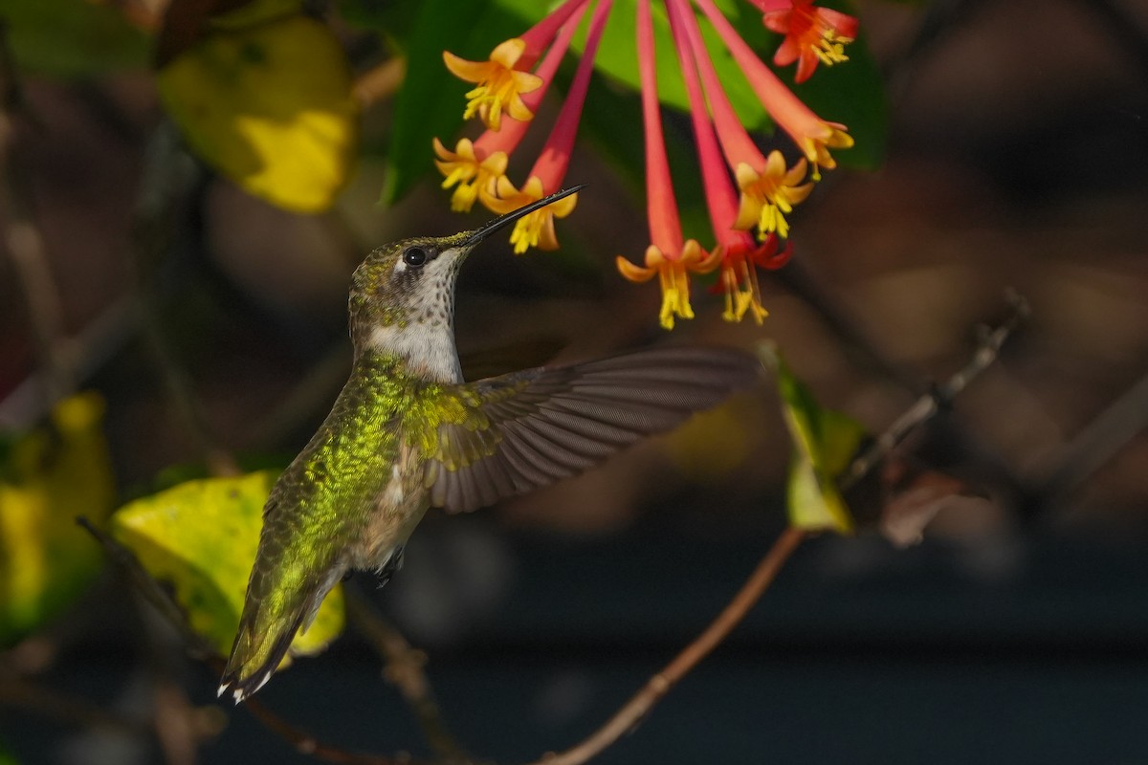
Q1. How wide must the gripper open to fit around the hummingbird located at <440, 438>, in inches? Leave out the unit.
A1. 1.4

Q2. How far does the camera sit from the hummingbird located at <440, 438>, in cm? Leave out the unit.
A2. 30.4

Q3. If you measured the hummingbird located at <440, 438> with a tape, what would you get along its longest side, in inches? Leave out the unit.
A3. 3.4

